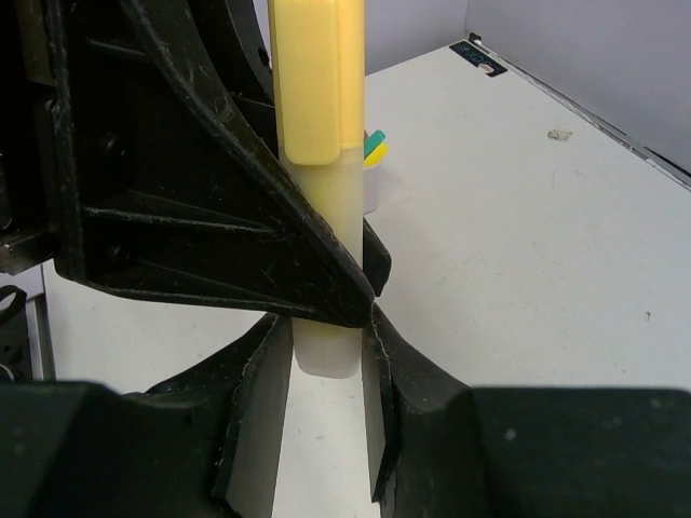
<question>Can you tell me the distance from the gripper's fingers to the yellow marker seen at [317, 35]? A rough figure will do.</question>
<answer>around 9 cm</answer>
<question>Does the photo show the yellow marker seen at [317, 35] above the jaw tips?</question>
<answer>yes</answer>
